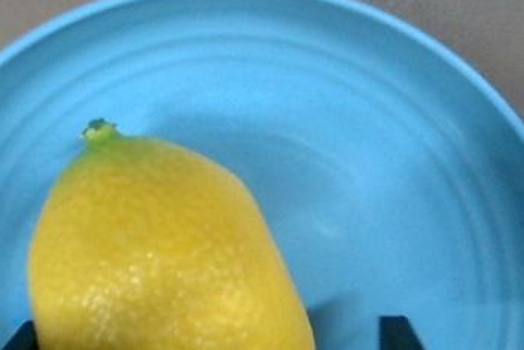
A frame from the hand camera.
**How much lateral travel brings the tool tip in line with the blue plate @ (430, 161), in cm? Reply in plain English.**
Maybe 6 cm to the right.

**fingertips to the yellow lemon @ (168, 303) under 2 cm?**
No.

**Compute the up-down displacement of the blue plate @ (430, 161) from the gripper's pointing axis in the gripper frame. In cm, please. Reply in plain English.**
Move 5 cm up.

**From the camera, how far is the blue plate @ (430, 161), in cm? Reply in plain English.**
Approximately 16 cm.

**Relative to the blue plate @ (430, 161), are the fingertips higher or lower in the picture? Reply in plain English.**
The fingertips are lower in the picture.

